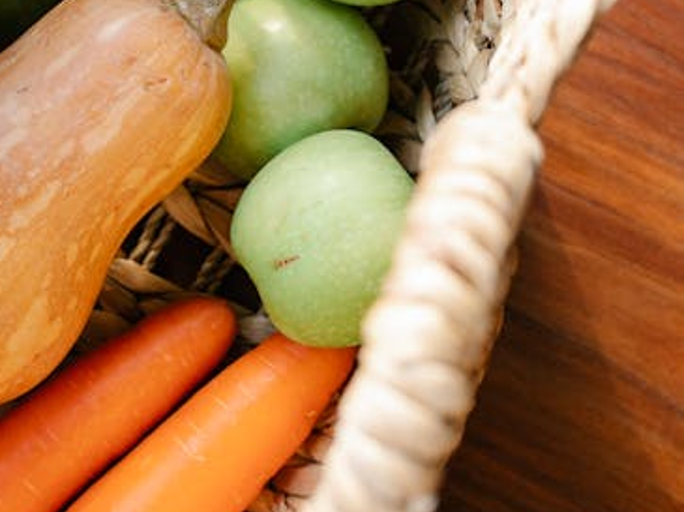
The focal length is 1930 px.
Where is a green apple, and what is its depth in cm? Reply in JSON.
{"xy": [321, 233], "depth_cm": 66.5}
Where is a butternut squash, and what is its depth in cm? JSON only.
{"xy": [14, 188], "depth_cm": 66.2}
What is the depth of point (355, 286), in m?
0.664
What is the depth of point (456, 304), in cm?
50.0
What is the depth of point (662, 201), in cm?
71.8
